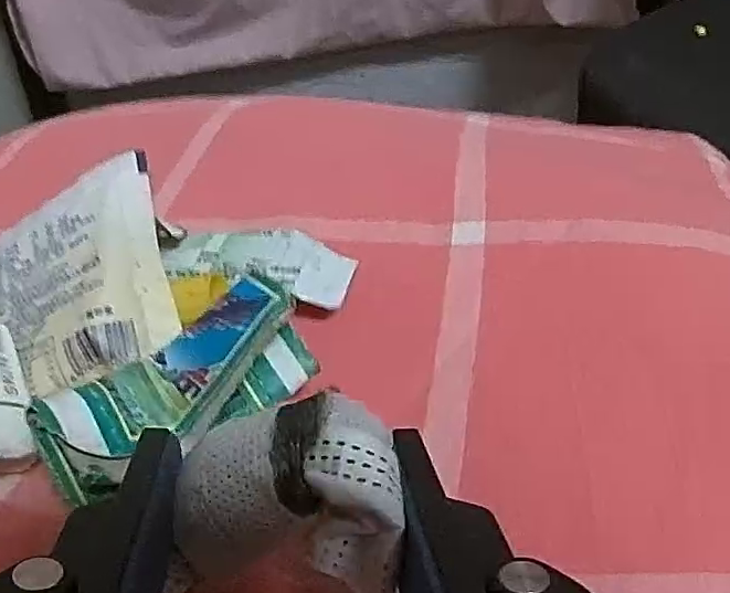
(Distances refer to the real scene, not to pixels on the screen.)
The straight-line distance between the spot at (387,384) and the spot at (27,552) is 93 mm.
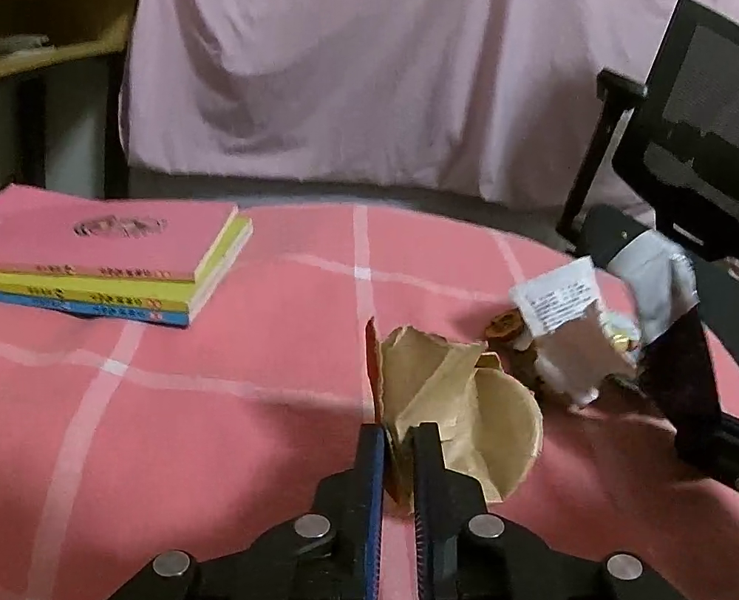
The straight-line distance between the spot at (573,569) and the spot at (142,384) is 159 mm.
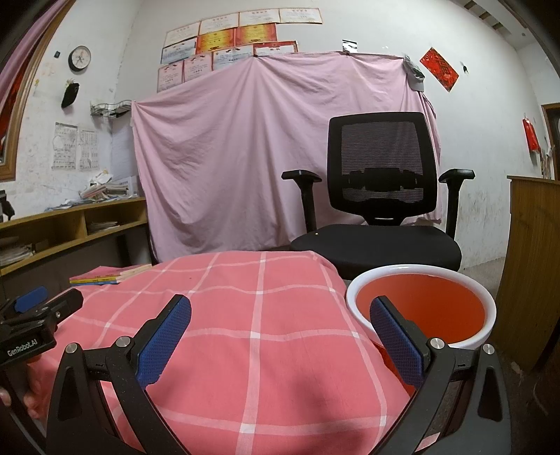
The straight-line distance between the spot at (114,300) and the spot at (442,108) is 1915 mm.
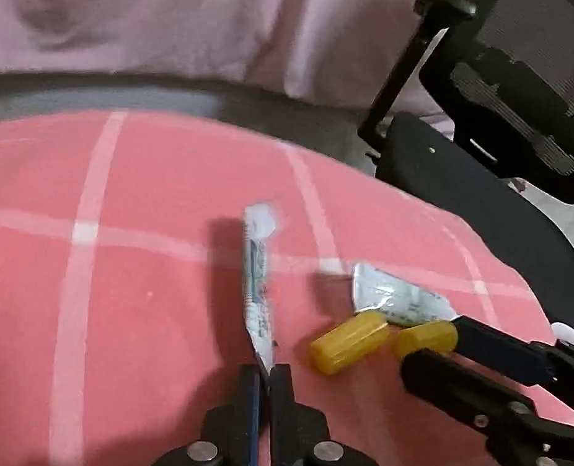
The straight-line distance between the spot at (188,87) and the spot at (332,268) is 837 mm.
